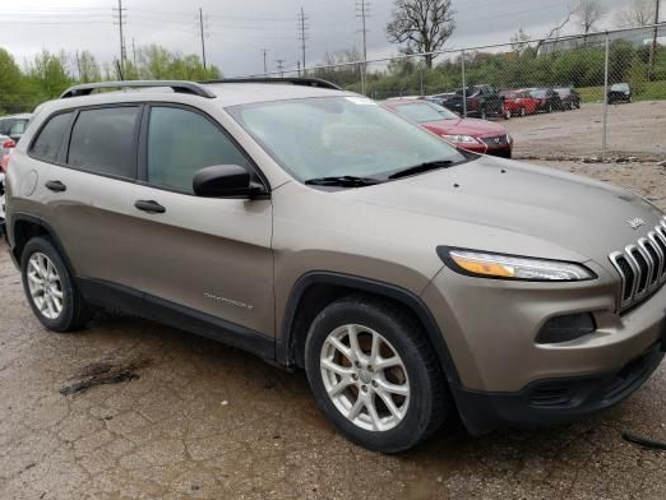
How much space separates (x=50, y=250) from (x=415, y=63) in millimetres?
17267

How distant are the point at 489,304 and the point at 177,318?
1.96 m

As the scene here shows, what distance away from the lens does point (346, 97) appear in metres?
4.30

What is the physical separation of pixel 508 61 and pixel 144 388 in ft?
53.0

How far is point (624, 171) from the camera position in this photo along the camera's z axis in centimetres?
1136

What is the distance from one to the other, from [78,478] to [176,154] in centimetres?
177

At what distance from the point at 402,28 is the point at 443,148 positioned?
6063 cm

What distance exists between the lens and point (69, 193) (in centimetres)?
437

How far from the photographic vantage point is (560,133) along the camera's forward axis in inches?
718

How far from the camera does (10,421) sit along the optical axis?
12.0ft

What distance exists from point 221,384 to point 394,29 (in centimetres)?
6117

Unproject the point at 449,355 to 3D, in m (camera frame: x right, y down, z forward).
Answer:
(0.47, 0.43, 2.71)

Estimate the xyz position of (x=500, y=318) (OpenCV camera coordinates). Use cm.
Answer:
(64, 26, 257)

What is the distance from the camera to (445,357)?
2728 mm

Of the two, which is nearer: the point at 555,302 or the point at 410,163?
the point at 555,302

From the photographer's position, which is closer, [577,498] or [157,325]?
[577,498]

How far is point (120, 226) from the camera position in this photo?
4.02 m

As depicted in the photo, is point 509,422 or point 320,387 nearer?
point 509,422

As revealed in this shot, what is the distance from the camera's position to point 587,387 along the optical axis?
263cm

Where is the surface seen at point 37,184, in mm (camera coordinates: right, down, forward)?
(-2070, -460, 4680)

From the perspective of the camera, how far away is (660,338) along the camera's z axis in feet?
9.40

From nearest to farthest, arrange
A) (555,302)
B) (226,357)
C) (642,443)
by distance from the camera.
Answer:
(555,302) → (642,443) → (226,357)

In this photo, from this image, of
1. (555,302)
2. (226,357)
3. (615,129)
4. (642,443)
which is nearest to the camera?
(555,302)
